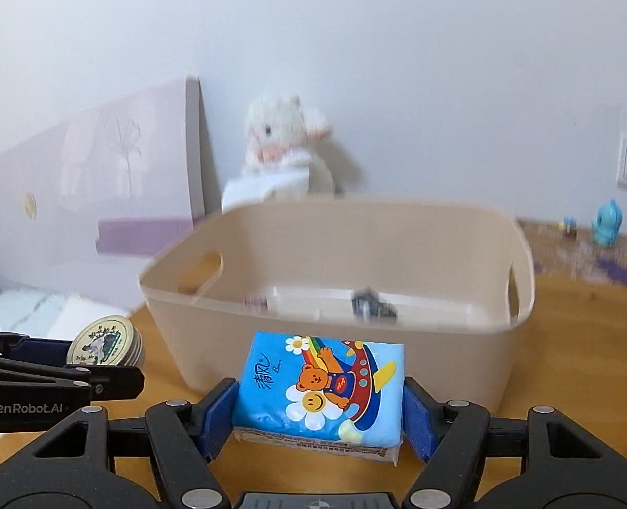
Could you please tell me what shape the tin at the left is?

The tin is round, with a flat circular lid.

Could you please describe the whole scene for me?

A black gripper is holding a blue packet printed with a cartoon bear in front of a beige plastic bin on a wooden surface. A white plush toy sits behind the bin against a pale wall, and a small turquoise figurine stands off to the right. A purple strip is visible on a pale panel at the left.

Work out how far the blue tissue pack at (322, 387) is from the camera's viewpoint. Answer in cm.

roughly 12.7 cm

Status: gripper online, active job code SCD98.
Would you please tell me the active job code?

SCD98

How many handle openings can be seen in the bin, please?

Two handle openings.

